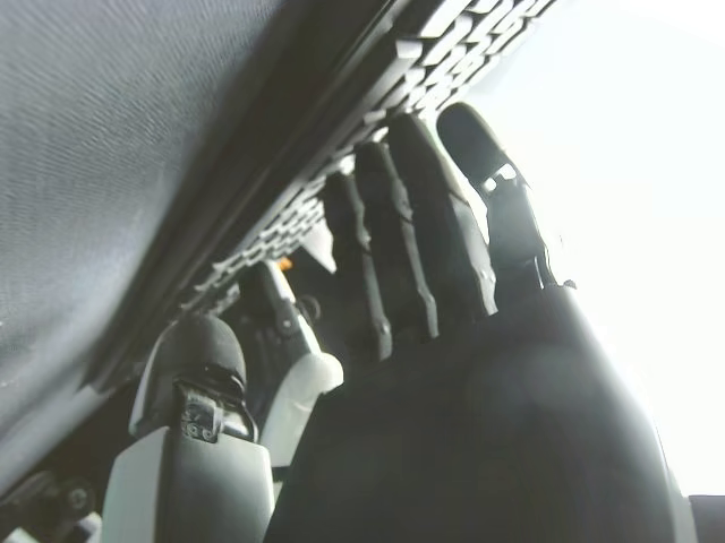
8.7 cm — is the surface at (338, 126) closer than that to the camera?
No.

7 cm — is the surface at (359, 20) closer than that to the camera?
No.

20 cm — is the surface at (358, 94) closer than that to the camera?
Yes.

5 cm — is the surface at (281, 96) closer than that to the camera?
No.

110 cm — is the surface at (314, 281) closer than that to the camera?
Yes.

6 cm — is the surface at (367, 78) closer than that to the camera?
No.

